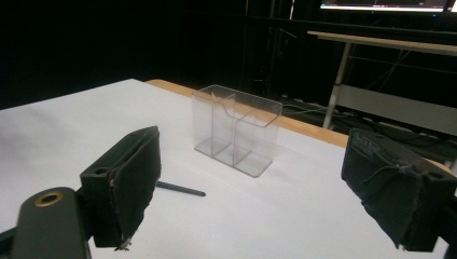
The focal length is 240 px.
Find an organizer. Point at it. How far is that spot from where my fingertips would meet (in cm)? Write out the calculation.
Where the fingertips would meet: at (246, 143), depth ~ 11.2 cm
Organizer: at (240, 130), depth ~ 32.8 cm
Forward = object depth - fingertip depth = 32.8 - 11.2 = 21.6 cm
Right of the fingertips ~ 0.9 cm
Down from the fingertips ~ -0.5 cm
Total distance = sqrt(forward**2 + right**2 + down**2) = sqrt(21.6**2 + 0.9**2 + (-0.5)**2) = 21.6 cm
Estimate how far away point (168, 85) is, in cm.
74.3
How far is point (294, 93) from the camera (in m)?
2.310
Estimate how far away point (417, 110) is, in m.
1.362
